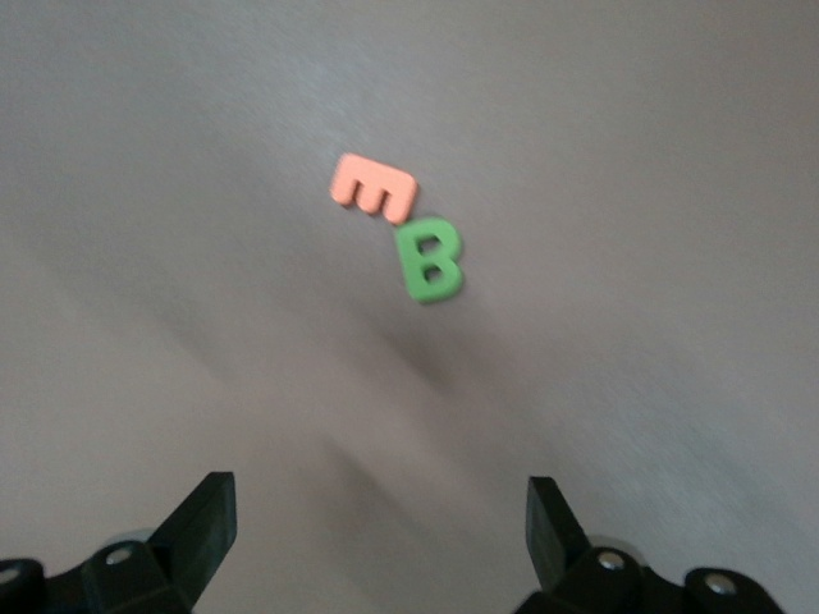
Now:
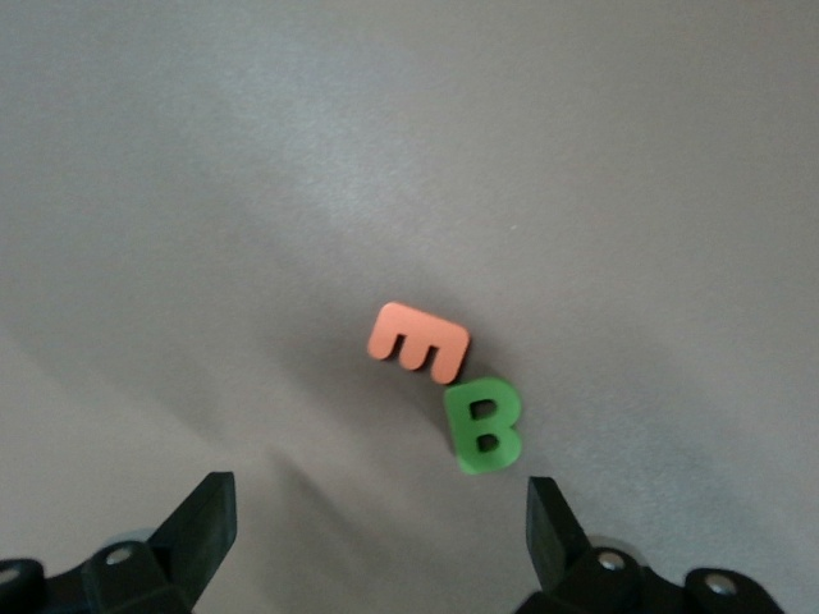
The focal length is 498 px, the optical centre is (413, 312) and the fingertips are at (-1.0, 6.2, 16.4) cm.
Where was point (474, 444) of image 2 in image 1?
[420, 275]
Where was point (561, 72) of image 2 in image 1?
out of view
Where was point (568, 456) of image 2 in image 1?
[508, 294]
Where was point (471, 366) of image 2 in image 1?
[419, 211]
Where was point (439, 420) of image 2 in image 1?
[394, 259]
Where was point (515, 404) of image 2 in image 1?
[454, 239]
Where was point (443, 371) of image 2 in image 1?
[394, 212]
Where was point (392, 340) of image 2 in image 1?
[351, 188]
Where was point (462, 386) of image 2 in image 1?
[411, 226]
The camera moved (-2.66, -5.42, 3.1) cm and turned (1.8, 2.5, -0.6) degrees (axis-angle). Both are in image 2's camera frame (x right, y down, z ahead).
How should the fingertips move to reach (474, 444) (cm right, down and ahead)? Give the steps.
Match in image 1: (420, 275)
Lens distortion: small
Corrected for the turn = (420, 275) rotated by (-1.8, -2.5, 0.6) degrees = (399, 291)
Parallax in y = 291 − 444 = -153 px
Pixels from centre = 291 − 312 = -21 px
Depth = (focal length × move down − pixels from centre × move ahead) / parallax = (498 × (-5.42) − (-21) × 3.1) / (-153) = (-2699.16 − (-65.1)) / (-153) = -2634.06 / (-153) = 17.2 cm
Right of the camera = (x − centre x) × depth / focal length = (474 − 413) × 17.2 / 498 = 2.1 cm
Down from the camera = (y − centre y) × depth / focal length = (444 − 312) × 17.2 / 498 = 4.6 cm
Offset = (right, down, depth) − fingertips = (2.1, 4.6, 17.2) − (-1.0, 6.2, 16.4) = (3.1, -1.6, 0.8) cm
Would the fingertips close on that exact spot? maybe
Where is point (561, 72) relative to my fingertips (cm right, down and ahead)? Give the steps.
Match in image 1: out of view, so can't triangulate
Depth ≈ 16.9 cm
Right of the camera ≈ 5.1 cm
Down from the camera ≈ -8.3 cm
Offset = (right, down, depth) − fingertips = (5.1, -8.3, 16.9) − (-1.0, 6.2, 16.4) = (6.1, -14.5, 0.5) cm
Would the fingertips close on that exact spot? no
